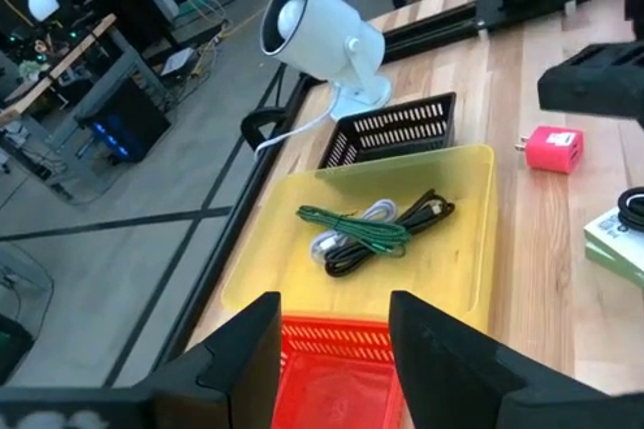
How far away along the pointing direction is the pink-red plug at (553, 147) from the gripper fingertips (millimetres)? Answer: approx. 298 mm
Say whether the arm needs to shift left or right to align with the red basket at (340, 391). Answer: right
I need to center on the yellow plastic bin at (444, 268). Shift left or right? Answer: right
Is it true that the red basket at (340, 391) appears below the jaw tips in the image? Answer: yes
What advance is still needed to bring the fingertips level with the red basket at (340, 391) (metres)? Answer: approx. 0.205 m
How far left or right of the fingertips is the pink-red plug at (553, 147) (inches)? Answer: right by 8.8 in
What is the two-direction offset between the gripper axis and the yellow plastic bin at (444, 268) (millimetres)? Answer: right by 126 mm; down by 109 mm
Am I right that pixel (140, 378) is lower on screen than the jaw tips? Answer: yes
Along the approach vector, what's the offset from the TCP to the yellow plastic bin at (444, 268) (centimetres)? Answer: approx. 27.2 cm
